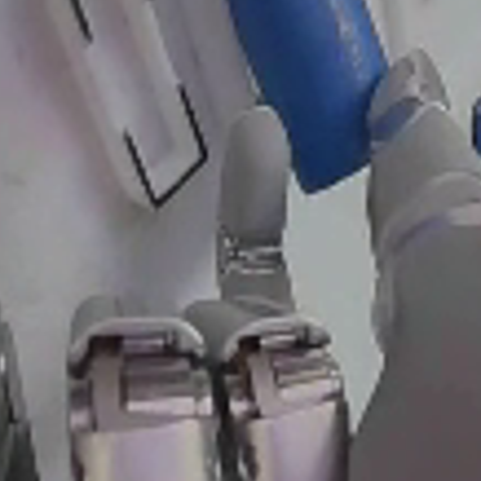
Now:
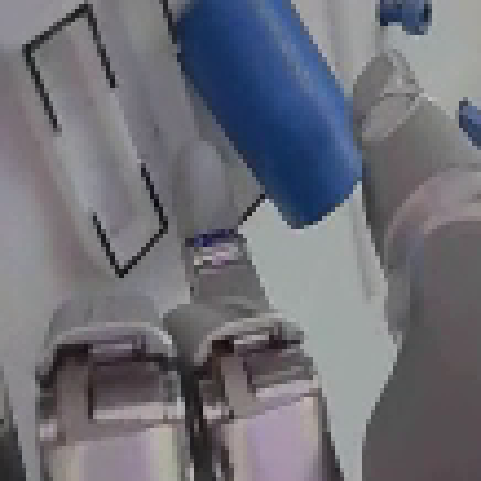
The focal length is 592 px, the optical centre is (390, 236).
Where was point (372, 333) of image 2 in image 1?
hidden
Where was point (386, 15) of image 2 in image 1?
out of view
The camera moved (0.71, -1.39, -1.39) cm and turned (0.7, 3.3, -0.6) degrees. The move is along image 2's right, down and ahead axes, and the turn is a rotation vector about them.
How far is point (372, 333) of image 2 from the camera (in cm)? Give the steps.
Same point in image 1: hidden, so can't triangulate
Estimated depth: about 29.5 cm
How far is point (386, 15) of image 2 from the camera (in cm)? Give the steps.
Same point in image 1: out of view, so can't triangulate
Estimated depth: about 23.6 cm
